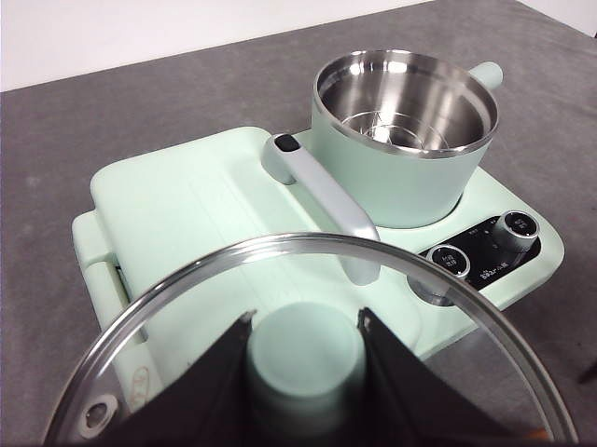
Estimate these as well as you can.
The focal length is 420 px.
| 3D dist the point at column 513, row 309 to the steamer at column 374, row 187 | 17.9 cm |
| the point at column 154, row 163 z distance from camera | 36.6 cm |
| depth to the steamer at column 374, row 187 | 34.3 cm |
| range to the point at column 578, row 300 | 40.4 cm |
| lens-to-point at column 513, row 309 distance | 39.1 cm |
